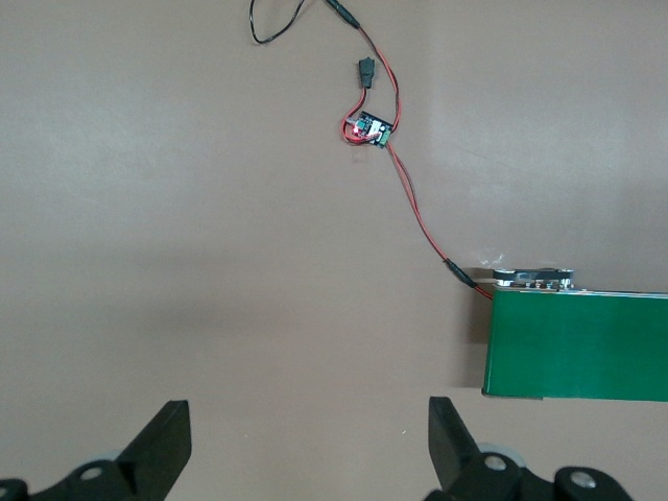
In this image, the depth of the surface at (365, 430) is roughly 640 mm.
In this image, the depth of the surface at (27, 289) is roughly 601 mm.
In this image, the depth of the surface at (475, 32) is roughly 554 mm.
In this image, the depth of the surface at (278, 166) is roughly 580 mm.
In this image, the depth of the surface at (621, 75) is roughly 563 mm.
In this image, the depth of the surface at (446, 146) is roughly 577 mm.
